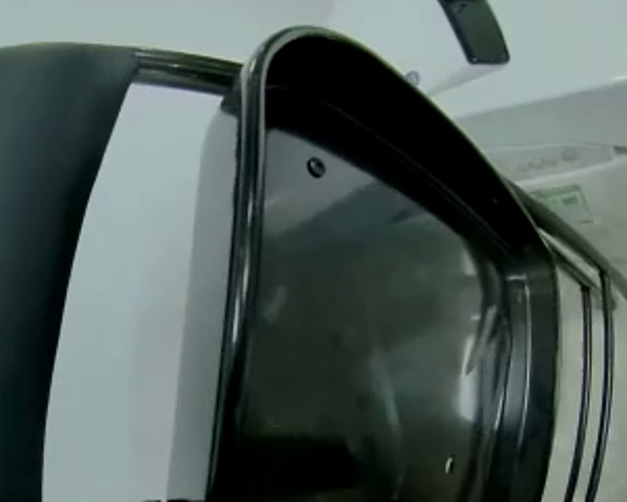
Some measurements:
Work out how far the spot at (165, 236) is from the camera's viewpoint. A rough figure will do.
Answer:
Looks like 38 centimeters.
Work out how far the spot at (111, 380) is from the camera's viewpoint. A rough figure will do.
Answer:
Looks like 29 centimeters.
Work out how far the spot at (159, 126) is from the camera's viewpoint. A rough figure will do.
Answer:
Looks like 41 centimeters.
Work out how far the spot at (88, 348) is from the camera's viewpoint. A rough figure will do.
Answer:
Looks like 28 centimeters.
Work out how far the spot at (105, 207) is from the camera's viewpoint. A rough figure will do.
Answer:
Looks like 34 centimeters.
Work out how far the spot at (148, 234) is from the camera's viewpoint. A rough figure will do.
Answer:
Looks like 36 centimeters.
